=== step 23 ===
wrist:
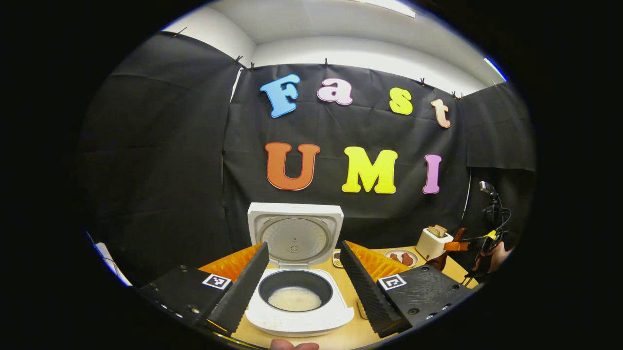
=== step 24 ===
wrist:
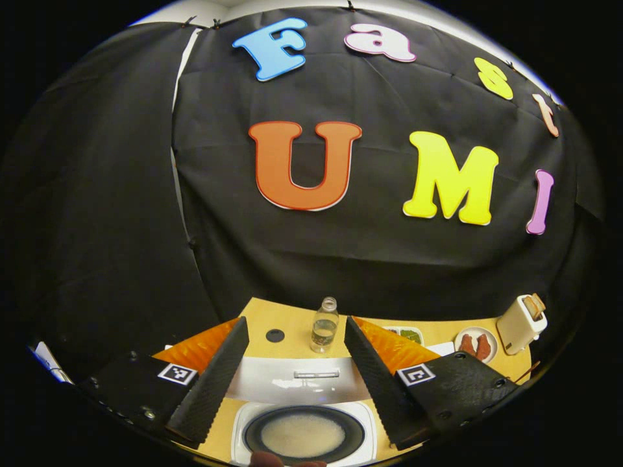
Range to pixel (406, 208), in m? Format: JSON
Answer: {"value_m": 0.580}
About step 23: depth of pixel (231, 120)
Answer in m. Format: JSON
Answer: {"value_m": 0.843}
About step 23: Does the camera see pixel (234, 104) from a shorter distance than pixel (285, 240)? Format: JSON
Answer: {"value": false}
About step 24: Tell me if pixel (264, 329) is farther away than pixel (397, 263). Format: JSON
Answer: {"value": false}
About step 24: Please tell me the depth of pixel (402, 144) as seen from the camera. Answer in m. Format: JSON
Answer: {"value_m": 0.510}
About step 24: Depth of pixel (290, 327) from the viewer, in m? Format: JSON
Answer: {"value_m": 0.548}
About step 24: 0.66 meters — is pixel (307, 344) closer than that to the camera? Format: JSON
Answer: {"value": true}
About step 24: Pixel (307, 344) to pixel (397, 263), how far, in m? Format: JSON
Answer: {"value_m": 0.399}
